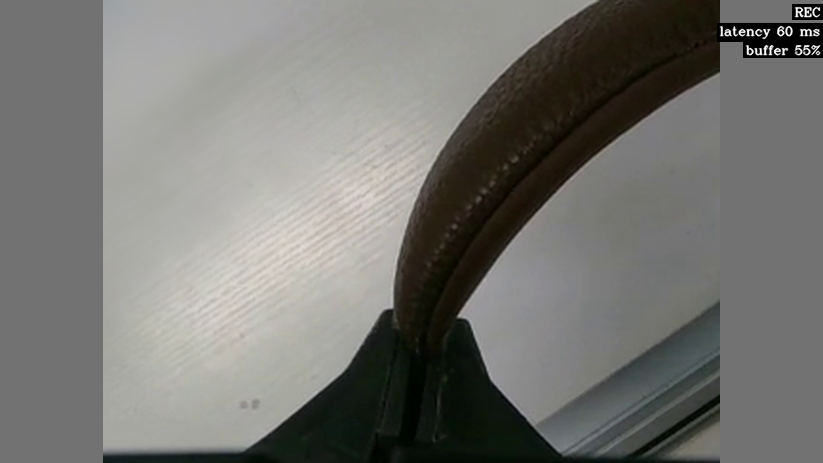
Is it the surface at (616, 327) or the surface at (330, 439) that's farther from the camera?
The surface at (616, 327).

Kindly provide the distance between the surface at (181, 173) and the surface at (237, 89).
1.8 in.

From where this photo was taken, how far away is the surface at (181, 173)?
13.6 in.

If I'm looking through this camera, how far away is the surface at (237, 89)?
13.4 in.

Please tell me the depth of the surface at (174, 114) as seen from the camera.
13.5 in.

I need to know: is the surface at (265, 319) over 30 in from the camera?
No.

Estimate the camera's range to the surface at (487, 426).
3.4 in.

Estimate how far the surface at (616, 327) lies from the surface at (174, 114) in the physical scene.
8.7 in.

